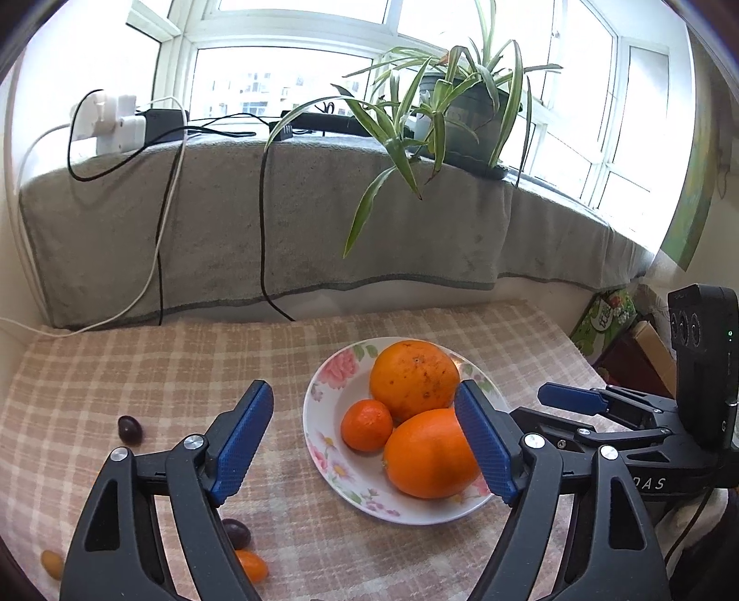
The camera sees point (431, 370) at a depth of 21 centimeters.
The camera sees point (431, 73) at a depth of 27 centimeters.
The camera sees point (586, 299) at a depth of 62 centimeters.
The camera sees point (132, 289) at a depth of 25 centimeters.
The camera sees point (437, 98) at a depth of 17 centimeters.
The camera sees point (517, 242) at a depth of 39 centimeters.
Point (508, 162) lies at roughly 122 centimeters from the camera.
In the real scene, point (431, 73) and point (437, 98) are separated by 17 centimeters, point to point.
